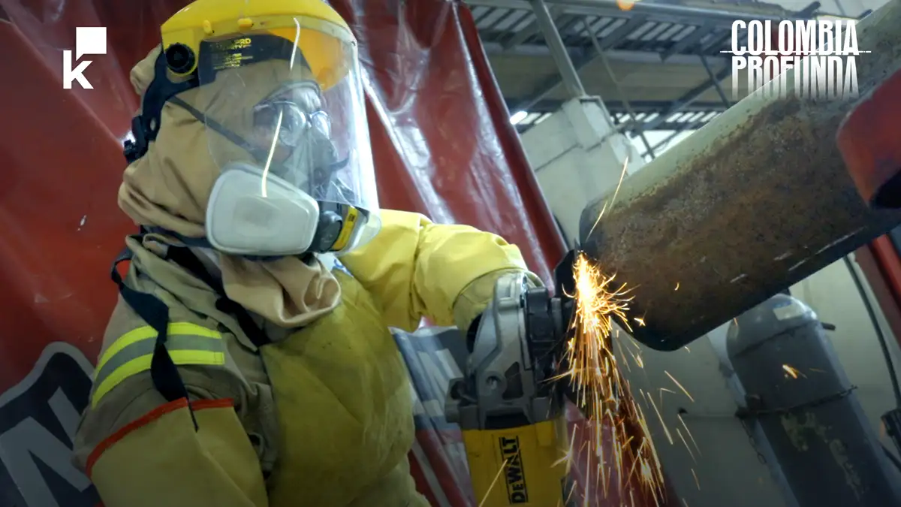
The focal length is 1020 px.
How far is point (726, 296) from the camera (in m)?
1.123
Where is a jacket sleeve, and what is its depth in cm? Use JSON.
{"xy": [432, 269], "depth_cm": 129.2}
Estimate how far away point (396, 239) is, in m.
1.355
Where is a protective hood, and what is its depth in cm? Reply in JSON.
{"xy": [185, 206], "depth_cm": 119.8}
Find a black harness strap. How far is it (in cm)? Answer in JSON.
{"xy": [161, 319], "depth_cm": 110.2}
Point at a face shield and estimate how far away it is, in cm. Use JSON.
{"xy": [287, 140], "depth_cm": 121.9}
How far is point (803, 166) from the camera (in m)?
1.040
